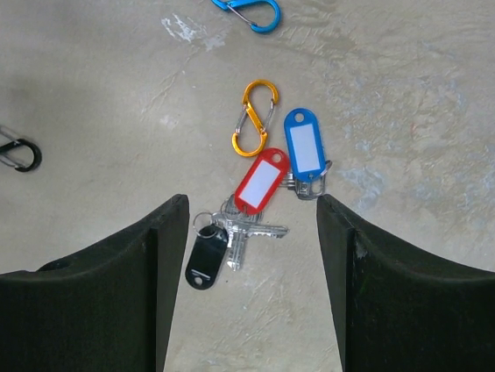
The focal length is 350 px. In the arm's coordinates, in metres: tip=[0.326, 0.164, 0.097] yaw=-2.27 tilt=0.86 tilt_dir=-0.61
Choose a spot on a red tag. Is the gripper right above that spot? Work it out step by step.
Red tag: at (269, 169)
Where the gripper would land: (265, 185)
Error right in the picture: about 0.002 m
Error up in the picture: about 0.011 m
Picture right, in the arm's axes = (cos(yaw), sin(yaw)) = (cos(-2.27), sin(-2.27)) = (-0.644, -0.765)
Picture up, in the arm's axes = (-sin(yaw), cos(yaw)) = (0.765, -0.644)
Move = error right * picture right + error up * picture up = 0.002 * (-0.644, -0.765) + 0.011 * (0.765, -0.644) = (0.007, -0.009) m
Target = tip + move = (0.326, 0.164) + (0.007, -0.009) = (0.333, 0.155) m
Distance to move = sqrt(0.007^2 + (-0.009)^2) = 0.011 m
Lined up (within 0.02 m)? 0.011 < 0.02, so yes
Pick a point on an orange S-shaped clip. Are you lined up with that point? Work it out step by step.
Orange S-shaped clip: at (250, 112)
Where the gripper would land: (265, 185)
Error right in the picture: about -0.010 m
Error up in the picture: about 0.048 m
Picture right, in the arm's axes = (cos(yaw), sin(yaw)) = (cos(-2.27), sin(-2.27)) = (-0.644, -0.765)
Picture up, in the arm's axes = (-sin(yaw), cos(yaw)) = (0.765, -0.644)
Move = error right * picture right + error up * picture up = -0.010 * (-0.644, -0.765) + 0.048 * (0.765, -0.644) = (0.043, -0.023) m
Target = tip + move = (0.326, 0.164) + (0.043, -0.023) = (0.369, 0.141) m
Distance to move = sqrt(0.043^2 + (-0.023)^2) = 0.049 m
Lined up (within 0.02 m)? 0.049 >= 0.02, so no
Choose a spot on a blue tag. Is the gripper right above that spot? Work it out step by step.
Blue tag: at (300, 122)
Where the gripper would land: (265, 185)
Error right in the picture: about 0.023 m
Error up in the picture: about 0.041 m
Picture right, in the arm's axes = (cos(yaw), sin(yaw)) = (cos(-2.27), sin(-2.27)) = (-0.644, -0.765)
Picture up, in the arm's axes = (-sin(yaw), cos(yaw)) = (0.765, -0.644)
Move = error right * picture right + error up * picture up = 0.023 * (-0.644, -0.765) + 0.041 * (0.765, -0.644) = (0.017, -0.044) m
Target = tip + move = (0.326, 0.164) + (0.017, -0.044) = (0.343, 0.120) m
Distance to move = sqrt(0.017^2 + (-0.044)^2) = 0.047 m
Lined up (within 0.02 m)? 0.047 >= 0.02, so no
